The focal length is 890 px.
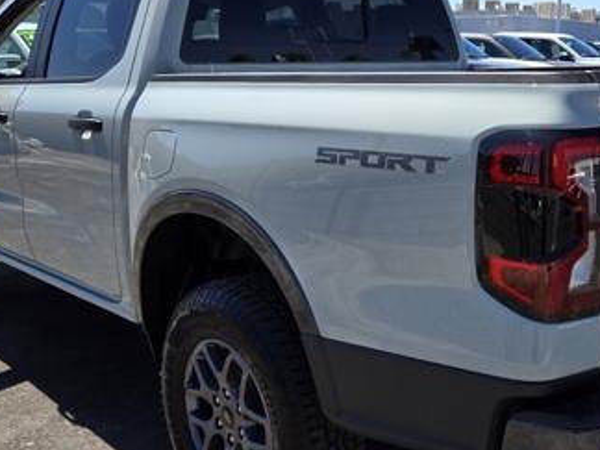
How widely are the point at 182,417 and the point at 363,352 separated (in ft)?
3.25

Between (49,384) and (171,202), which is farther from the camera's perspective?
(49,384)

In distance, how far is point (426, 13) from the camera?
14.2ft

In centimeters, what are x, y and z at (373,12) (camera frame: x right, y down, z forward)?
(34, -99, 409)

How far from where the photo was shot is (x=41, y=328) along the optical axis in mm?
5354

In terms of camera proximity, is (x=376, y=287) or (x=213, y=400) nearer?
(x=376, y=287)

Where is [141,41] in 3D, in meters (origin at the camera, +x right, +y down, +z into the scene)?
(-0.60, -0.70, 3.45)

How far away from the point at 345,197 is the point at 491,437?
2.39 ft

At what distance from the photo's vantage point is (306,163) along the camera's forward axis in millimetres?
2505

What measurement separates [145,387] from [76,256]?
0.87 meters

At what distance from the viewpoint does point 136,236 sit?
329 cm

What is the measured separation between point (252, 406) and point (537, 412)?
106 centimetres

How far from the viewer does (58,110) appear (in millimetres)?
3783

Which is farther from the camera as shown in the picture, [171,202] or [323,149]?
[171,202]

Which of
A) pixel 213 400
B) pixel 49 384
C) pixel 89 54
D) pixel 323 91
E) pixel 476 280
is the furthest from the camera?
pixel 49 384

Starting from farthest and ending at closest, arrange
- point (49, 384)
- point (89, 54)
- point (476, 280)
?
point (49, 384) → point (89, 54) → point (476, 280)

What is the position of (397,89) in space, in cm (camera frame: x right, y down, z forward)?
(26, -36, 232)

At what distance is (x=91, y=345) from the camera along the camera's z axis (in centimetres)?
505

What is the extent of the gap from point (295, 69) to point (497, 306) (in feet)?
6.10

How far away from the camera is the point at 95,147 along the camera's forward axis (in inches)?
138

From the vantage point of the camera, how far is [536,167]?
1972mm

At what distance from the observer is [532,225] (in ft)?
6.58

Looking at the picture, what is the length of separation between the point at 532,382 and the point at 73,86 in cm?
246
